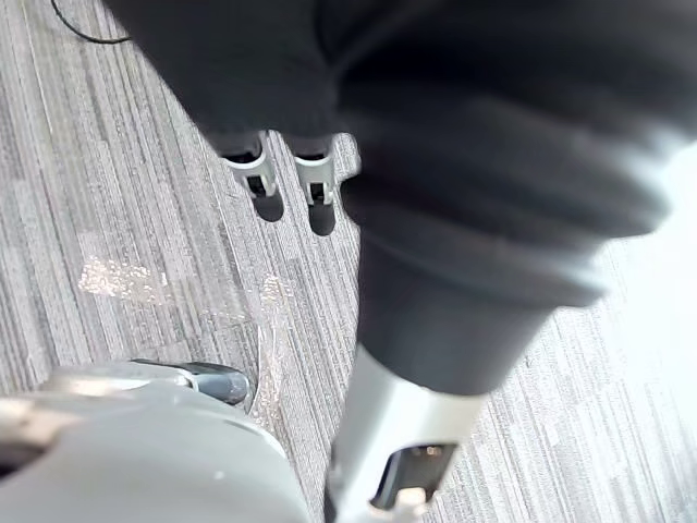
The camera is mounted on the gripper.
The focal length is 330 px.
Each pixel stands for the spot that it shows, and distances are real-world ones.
straight-line distance the spot at (77,15) to the spot at (340,333):
0.759m
straight-line distance the spot at (183,102) to the spot at (229,496):
0.130m
straight-line distance the spot at (625,463) to the spot at (577,275):
1.278m
the spot at (340,333) camera range:
0.662m
farther target (the spot at (577,275), the spot at (77,15)):
the spot at (77,15)
range to the spot at (207,132):
0.091m
the spot at (183,102) depth from viewpoint:
0.076m
the spot at (625,463) camera distance:
0.938m
